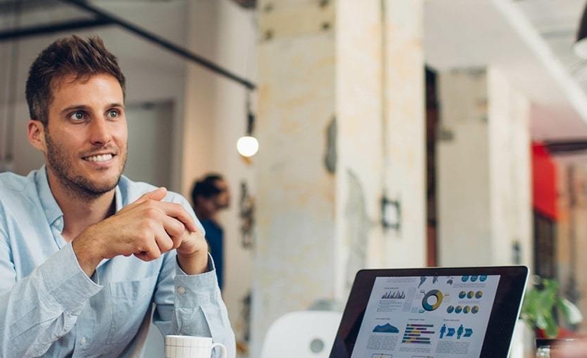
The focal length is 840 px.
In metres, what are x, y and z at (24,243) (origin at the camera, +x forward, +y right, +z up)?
(1.74, -0.57, -0.14)

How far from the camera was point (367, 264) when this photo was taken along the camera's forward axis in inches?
205

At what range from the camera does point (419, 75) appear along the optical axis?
6308 millimetres

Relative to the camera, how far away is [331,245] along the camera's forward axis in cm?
476

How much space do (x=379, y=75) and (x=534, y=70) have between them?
3.36m

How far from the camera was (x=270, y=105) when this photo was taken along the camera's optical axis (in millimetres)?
5081

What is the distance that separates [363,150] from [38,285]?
389cm

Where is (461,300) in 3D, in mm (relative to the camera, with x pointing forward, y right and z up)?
(1457, 290, -210)

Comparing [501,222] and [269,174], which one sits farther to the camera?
[501,222]

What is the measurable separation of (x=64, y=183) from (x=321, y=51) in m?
3.26

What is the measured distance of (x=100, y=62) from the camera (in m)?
1.85

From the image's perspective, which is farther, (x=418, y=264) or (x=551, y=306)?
(x=418, y=264)

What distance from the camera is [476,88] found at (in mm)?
8256

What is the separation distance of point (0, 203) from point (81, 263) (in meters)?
0.37

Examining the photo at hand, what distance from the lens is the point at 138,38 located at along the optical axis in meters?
8.01

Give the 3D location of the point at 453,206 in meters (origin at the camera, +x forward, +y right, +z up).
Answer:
(8.08, 1.53, -0.27)

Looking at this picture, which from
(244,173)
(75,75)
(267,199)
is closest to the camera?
(75,75)

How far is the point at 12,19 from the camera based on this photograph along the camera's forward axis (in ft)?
28.6

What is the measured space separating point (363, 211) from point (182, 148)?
2.84 m

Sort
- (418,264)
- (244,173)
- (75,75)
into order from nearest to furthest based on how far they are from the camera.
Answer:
(75,75) < (418,264) < (244,173)

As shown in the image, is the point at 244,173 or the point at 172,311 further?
the point at 244,173

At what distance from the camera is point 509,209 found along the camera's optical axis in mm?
8504

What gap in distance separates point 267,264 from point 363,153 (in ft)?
3.06
